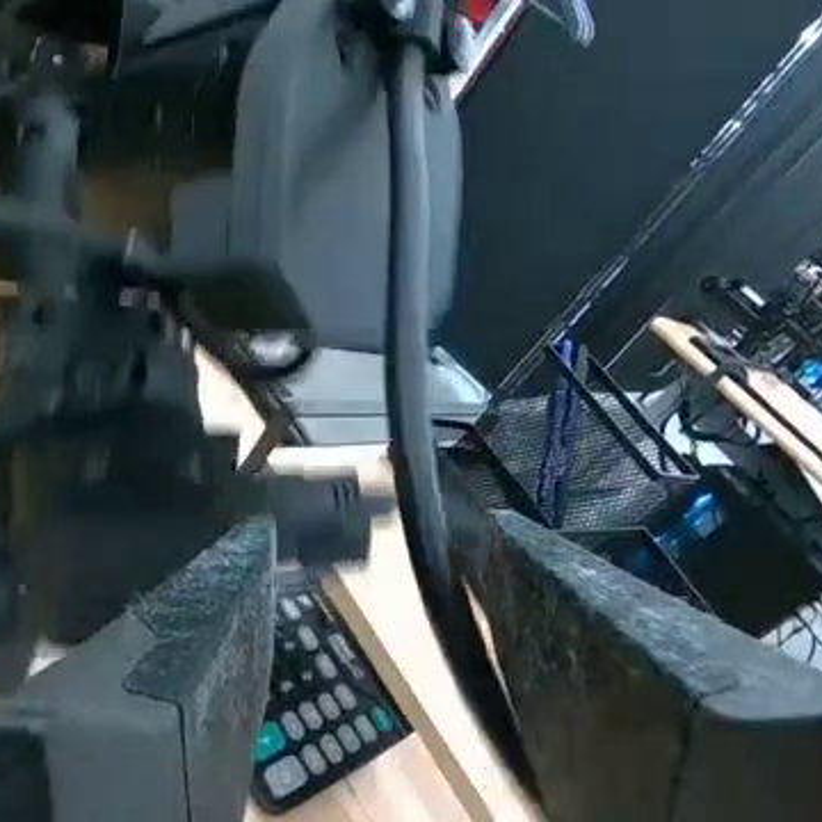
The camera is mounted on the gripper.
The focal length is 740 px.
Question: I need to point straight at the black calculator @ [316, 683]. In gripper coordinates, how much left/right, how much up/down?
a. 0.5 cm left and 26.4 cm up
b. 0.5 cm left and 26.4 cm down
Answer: b.

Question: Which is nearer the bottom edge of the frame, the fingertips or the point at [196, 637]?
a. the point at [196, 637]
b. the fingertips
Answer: a.

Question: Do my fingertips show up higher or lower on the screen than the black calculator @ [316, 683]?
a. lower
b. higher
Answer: b.

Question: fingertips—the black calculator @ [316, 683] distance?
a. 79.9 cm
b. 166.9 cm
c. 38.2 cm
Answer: c.

